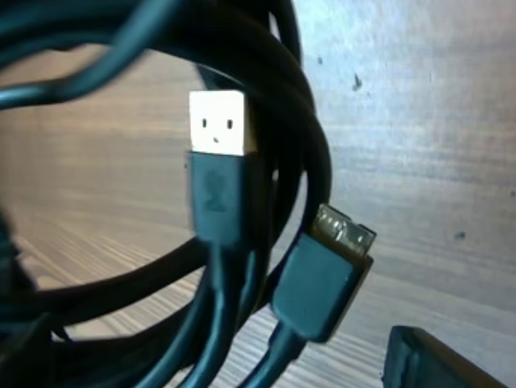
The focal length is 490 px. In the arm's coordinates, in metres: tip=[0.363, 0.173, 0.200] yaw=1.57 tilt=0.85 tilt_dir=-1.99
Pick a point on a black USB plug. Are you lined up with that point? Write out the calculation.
Black USB plug: at (330, 261)
Where the gripper would land if it went straight down: (295, 317)
Gap right in the image ≈ 0.007 m
Gap up in the image ≈ 0.014 m
Image right, in the arm's axes = (cos(yaw), sin(yaw)) = (cos(1.57), sin(1.57)) = (0.001, 1.000)
Image up, in the arm's axes = (-sin(yaw), cos(yaw)) = (-1.000, 0.001)
Move = gap right × image right + gap up × image up = 0.007 × (0.001, 1.000) + 0.014 × (-1.000, 0.001) = (-0.014, 0.007) m
Goal = tip + move = (0.363, 0.173) + (-0.014, 0.007) = (0.349, 0.180) m
Length of the move = √((-0.014)² + 0.007²) = 0.016 m
Lined up (within 0.02 m)? 0.016 < 0.02, so yes
